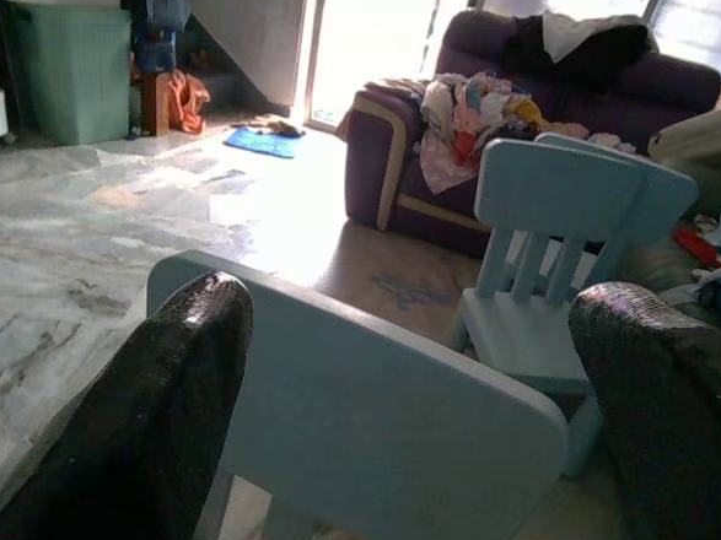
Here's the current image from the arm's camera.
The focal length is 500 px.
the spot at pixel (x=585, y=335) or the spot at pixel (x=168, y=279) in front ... The spot at pixel (x=585, y=335).
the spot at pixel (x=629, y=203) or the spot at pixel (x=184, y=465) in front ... The spot at pixel (x=184, y=465).
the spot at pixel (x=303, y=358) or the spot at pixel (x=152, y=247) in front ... The spot at pixel (x=303, y=358).
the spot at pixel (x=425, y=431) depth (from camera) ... 0.356 m.
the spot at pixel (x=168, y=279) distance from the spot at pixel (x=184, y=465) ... 0.353 m.
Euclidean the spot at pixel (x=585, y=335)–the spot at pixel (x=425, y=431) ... 0.277 m.
